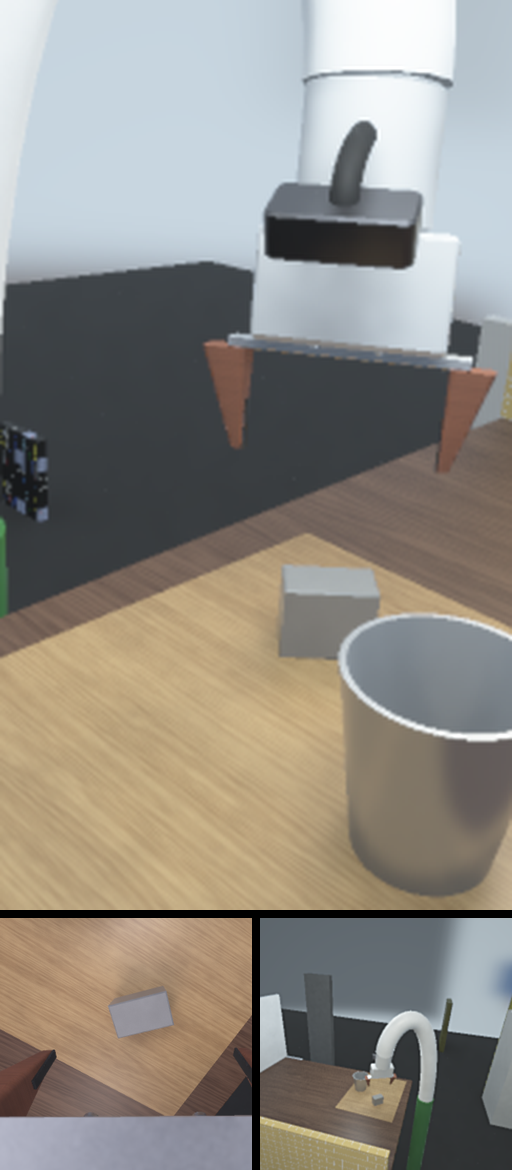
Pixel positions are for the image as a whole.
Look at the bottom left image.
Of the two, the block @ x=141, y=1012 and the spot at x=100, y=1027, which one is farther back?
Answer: spot at x=100, y=1027
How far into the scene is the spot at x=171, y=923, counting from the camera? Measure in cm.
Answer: 20.6
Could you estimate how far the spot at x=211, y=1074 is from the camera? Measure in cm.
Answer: 26.2
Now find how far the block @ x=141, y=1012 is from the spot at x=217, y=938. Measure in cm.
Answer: 10.9
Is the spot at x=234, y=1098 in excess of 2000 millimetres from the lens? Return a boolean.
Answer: false
